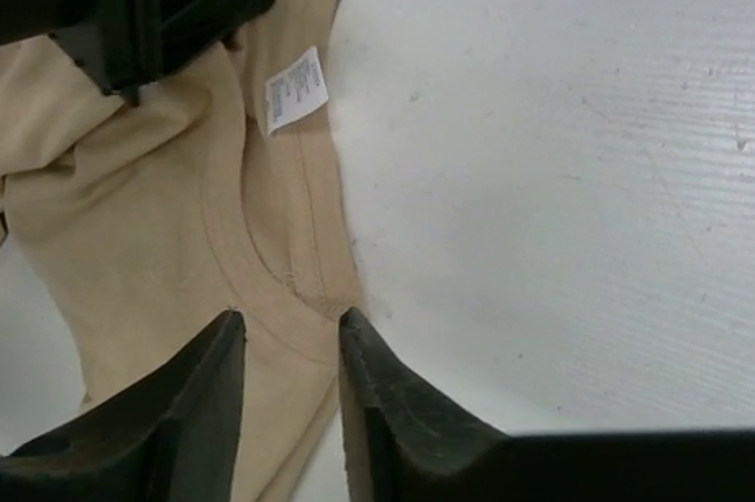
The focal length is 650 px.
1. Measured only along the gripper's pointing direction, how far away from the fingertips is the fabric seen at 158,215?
11.2 centimetres.
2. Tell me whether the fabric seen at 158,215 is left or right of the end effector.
Left.
